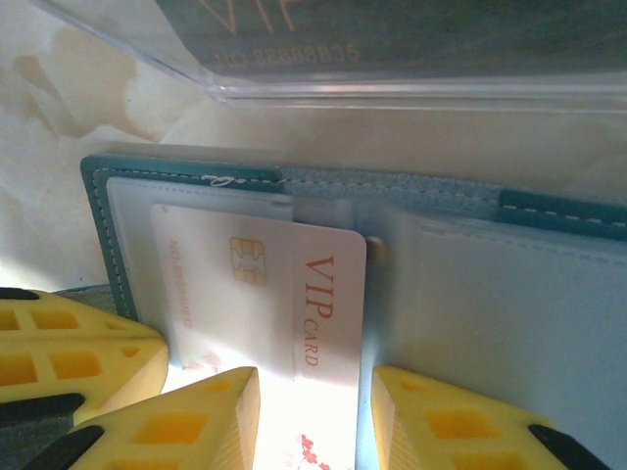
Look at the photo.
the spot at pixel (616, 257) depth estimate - 63 millimeters
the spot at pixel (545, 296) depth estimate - 69 millimeters
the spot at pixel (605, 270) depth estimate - 64 millimeters
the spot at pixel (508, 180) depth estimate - 69 millimeters
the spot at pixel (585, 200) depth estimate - 65 millimeters
